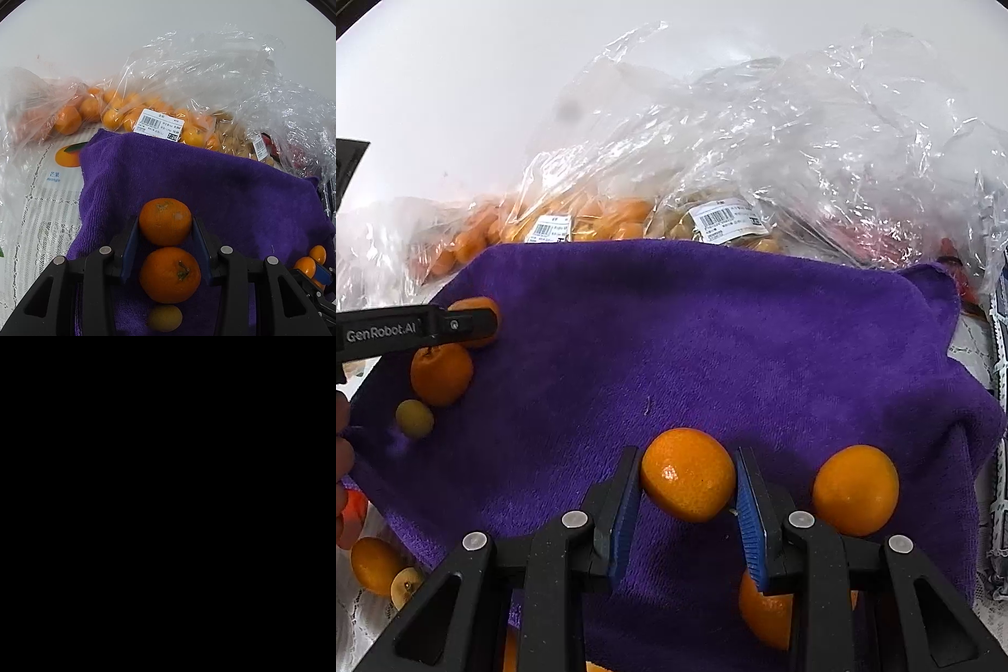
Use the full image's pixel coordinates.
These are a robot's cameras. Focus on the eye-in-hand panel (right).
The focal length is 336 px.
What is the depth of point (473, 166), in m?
0.32
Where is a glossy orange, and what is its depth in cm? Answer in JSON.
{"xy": [687, 472], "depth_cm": 10.2}
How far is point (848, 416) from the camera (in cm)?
14.6
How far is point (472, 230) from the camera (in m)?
0.29
